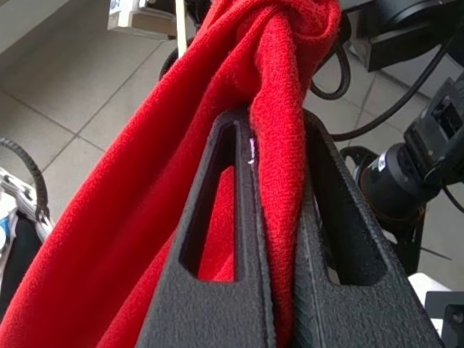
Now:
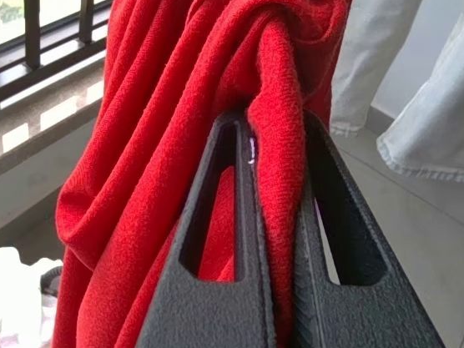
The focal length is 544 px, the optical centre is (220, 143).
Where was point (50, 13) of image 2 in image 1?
out of view
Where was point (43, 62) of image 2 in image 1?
out of view
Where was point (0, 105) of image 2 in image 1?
out of view
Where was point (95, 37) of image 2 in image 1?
out of view
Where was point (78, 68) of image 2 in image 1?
out of view
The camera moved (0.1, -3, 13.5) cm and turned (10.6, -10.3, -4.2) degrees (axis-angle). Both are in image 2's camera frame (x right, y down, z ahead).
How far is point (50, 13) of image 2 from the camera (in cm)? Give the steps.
Same point in image 1: out of view, so can't triangulate
Depth: about 102.2 cm
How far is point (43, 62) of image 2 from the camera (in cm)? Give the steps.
Same point in image 1: out of view, so can't triangulate
Depth: about 98.4 cm
